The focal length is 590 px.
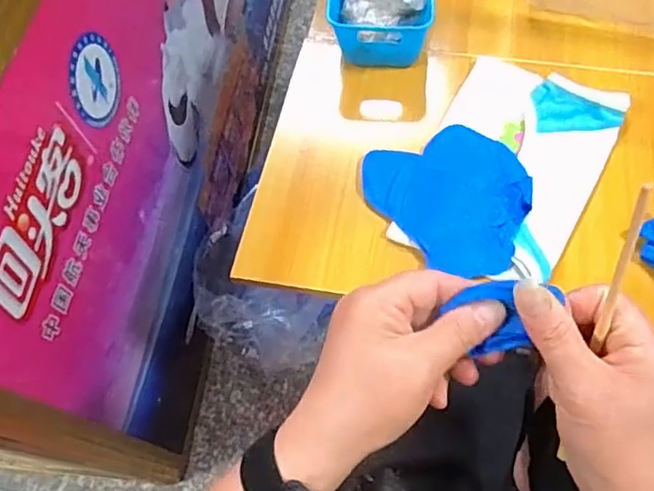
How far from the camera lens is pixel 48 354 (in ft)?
1.823

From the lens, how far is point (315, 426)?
0.305 meters

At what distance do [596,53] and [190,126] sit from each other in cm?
52.3

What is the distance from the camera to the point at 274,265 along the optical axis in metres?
0.521

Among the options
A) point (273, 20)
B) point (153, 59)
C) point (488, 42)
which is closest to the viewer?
point (488, 42)

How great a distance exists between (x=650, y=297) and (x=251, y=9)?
82.6 cm

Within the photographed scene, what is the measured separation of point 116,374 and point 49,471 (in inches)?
14.31

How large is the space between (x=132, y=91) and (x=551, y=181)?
451mm

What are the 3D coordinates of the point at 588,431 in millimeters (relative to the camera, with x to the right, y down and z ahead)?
(132, 94, 289)

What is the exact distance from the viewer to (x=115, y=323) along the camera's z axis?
0.671m

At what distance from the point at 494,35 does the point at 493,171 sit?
0.190m

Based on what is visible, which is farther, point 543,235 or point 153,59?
point 153,59

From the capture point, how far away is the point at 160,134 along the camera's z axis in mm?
729

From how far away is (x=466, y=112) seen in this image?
1.873 ft

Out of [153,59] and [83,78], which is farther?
[153,59]

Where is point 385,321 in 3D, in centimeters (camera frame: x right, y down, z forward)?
(3.1, 4.0, 31.0)

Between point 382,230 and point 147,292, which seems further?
point 147,292

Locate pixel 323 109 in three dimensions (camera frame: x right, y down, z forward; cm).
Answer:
(-0.3, -14.3, 61.4)

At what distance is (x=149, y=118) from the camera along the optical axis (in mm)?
697

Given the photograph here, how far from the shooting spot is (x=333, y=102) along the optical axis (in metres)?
0.627

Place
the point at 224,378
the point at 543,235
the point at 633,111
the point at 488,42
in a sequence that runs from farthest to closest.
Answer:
the point at 224,378 > the point at 488,42 > the point at 633,111 > the point at 543,235

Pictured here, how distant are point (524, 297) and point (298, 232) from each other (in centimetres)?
26.6

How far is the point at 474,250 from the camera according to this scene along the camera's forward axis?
50.2 cm
